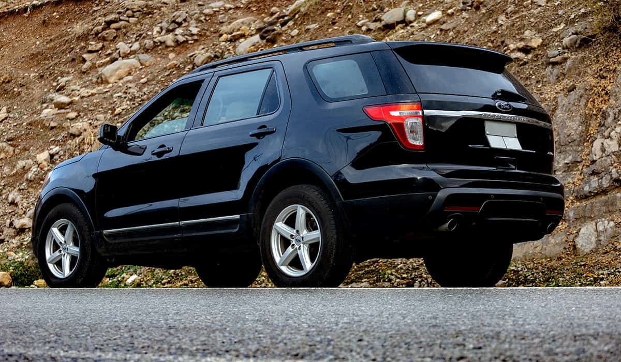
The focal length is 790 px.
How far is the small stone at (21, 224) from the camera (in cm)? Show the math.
Endpoints: (12, 223), (32, 223)
Real size ≈ 35.3 cm
Apparent size = 32 - 12 = 20 px
Distance = focal length × real size / apparent size = 790 × 35.3 / 20 = 1394.3 cm
